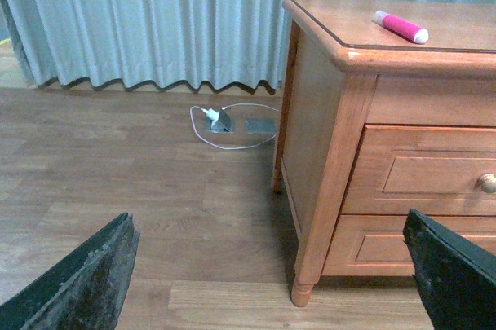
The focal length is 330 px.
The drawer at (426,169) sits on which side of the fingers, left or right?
Right.

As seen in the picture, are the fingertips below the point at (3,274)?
No.

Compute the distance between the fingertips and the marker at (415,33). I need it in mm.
355 mm.

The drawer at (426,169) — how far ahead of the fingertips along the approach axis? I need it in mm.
298 mm.

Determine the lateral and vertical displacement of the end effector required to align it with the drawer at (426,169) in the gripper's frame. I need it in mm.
Right by 252 mm and down by 163 mm.

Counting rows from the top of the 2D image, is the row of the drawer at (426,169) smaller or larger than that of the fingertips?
Smaller.

